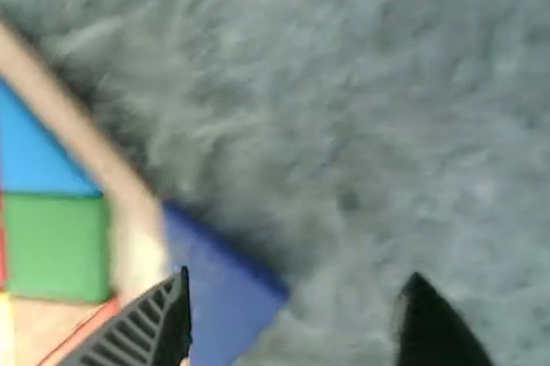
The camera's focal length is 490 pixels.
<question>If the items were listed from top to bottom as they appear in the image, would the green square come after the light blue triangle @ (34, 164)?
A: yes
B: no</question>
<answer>A</answer>
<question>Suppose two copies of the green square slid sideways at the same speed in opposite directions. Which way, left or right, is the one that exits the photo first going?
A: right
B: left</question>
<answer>B</answer>
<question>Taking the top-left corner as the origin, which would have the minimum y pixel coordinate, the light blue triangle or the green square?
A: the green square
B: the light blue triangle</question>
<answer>B</answer>
